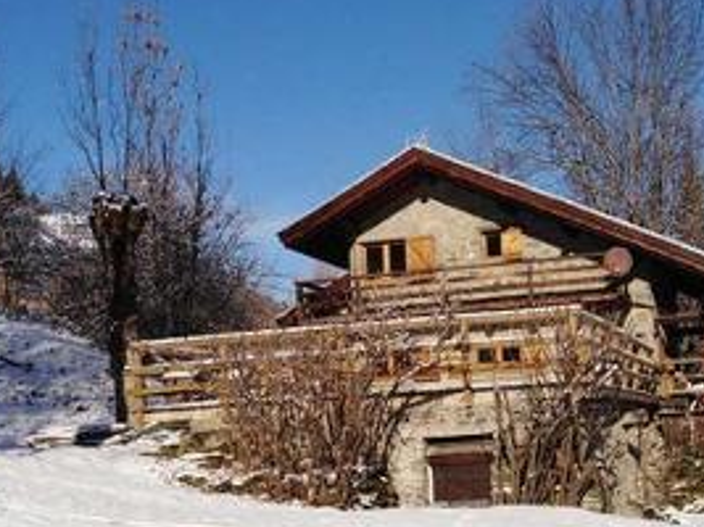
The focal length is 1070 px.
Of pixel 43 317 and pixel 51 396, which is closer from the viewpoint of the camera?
pixel 51 396

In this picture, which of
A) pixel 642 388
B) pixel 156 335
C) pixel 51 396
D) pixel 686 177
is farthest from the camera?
pixel 686 177

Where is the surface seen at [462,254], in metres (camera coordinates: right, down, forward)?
(2.55, -0.18, 24.63)

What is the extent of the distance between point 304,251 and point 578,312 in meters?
11.3

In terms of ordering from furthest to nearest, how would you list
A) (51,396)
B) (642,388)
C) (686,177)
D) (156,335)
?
1. (686,177)
2. (156,335)
3. (51,396)
4. (642,388)

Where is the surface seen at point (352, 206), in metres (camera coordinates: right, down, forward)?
(0.01, -1.28, 25.02)

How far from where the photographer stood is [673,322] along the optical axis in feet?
79.4

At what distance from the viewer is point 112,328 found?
21895 mm

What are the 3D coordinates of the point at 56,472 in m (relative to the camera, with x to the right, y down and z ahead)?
(-4.37, 3.12, 15.80)

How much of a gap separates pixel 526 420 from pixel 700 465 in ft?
18.8

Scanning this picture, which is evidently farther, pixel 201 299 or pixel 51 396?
pixel 201 299

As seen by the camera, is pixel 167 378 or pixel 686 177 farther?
pixel 686 177

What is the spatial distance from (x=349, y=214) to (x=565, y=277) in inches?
212

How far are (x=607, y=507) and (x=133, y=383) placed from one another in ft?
27.5

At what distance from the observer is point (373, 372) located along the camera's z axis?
53.8ft

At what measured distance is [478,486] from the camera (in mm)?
17178

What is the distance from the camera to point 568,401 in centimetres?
1601

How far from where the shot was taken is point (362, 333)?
16.7 meters

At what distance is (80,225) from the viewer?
3472 centimetres

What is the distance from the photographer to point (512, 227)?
79.5 ft

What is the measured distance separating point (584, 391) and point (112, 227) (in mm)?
10356

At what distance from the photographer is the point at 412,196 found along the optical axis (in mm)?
25262

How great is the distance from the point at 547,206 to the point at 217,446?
9.17 m
